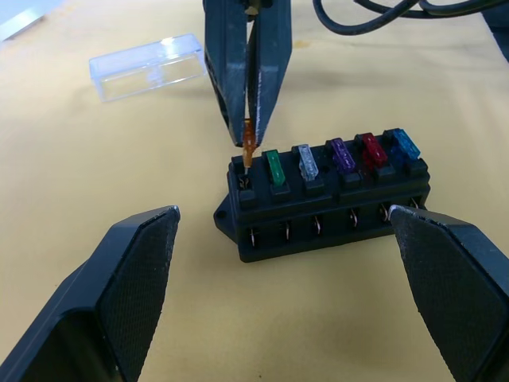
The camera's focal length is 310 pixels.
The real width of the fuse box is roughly 2.0 inches.
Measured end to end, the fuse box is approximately 4.2 inches.
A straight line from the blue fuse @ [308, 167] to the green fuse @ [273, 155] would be 0.7 inches long.
